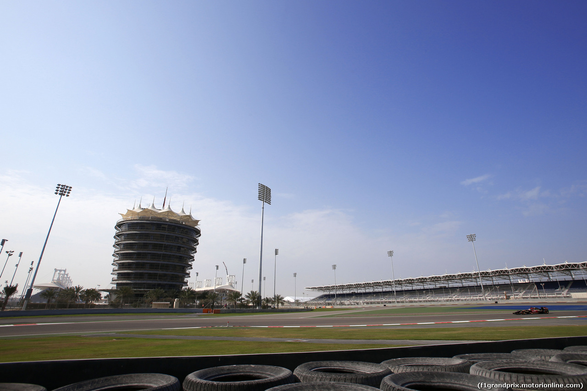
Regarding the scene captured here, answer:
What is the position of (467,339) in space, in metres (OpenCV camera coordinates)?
(6.76, 5.59, 11.32)

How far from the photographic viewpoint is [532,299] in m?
76.8

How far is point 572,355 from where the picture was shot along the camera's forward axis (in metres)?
6.57

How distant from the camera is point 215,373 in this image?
18.8ft

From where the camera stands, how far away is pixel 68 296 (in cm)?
7188

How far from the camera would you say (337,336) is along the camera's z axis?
1374 centimetres

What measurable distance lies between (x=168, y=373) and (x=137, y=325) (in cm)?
1951

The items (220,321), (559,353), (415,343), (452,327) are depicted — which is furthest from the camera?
(220,321)

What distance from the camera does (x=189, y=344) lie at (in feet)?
35.1

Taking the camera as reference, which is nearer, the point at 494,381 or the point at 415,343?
the point at 494,381

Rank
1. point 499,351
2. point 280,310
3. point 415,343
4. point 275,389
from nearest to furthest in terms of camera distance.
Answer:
point 275,389 → point 499,351 → point 415,343 → point 280,310

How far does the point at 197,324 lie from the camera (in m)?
23.6

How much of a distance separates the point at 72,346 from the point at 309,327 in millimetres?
13958

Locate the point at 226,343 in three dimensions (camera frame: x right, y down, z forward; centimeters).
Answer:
(-256, 568, 1123)

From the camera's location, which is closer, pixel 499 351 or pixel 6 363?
pixel 6 363

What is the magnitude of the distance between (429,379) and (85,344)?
1193cm

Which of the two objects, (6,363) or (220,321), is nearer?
(6,363)

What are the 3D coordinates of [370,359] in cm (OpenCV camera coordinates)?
(197, 417, 745)

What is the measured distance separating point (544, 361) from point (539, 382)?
1.51m

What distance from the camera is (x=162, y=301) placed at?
74375 millimetres

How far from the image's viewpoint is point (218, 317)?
119 ft

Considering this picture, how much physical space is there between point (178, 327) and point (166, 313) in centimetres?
3281

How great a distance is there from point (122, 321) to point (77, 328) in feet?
29.9
